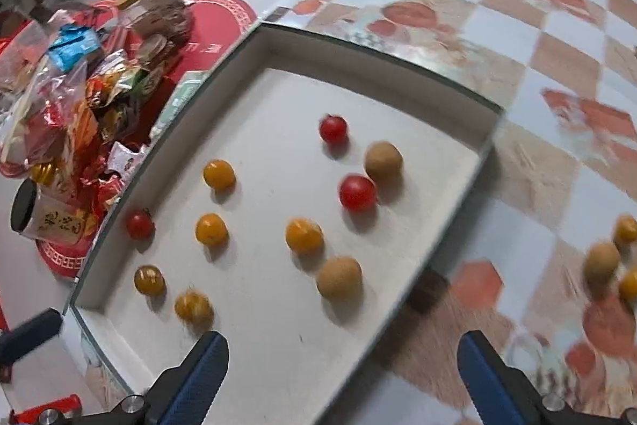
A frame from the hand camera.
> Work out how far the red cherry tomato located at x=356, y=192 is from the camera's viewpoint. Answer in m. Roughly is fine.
0.19 m
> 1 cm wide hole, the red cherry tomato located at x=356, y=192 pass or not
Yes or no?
no
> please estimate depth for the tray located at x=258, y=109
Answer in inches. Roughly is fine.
10 in
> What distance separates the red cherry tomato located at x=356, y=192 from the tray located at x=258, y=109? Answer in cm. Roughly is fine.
12 cm
